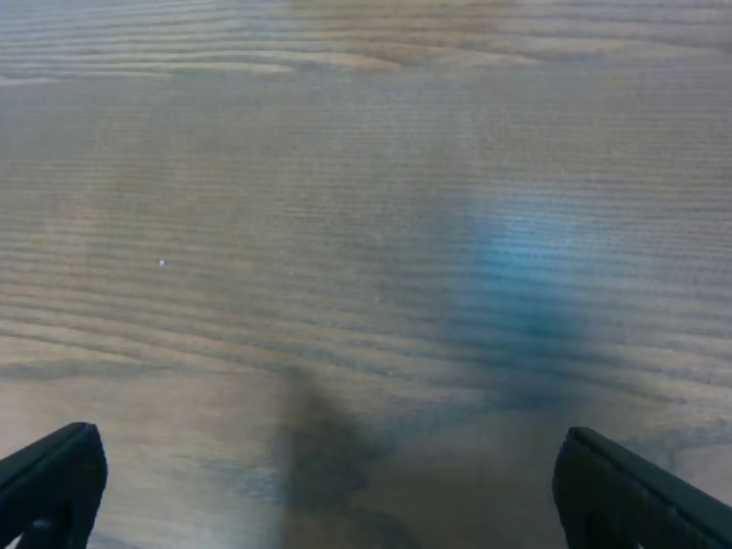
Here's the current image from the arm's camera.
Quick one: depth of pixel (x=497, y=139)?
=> About 246 mm.
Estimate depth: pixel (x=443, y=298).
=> About 206 mm.
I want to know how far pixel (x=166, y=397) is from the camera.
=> About 193 mm.
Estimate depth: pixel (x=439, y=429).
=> About 180 mm.
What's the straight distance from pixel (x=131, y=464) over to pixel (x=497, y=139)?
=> About 216 mm.
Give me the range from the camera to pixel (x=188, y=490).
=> About 175 mm.
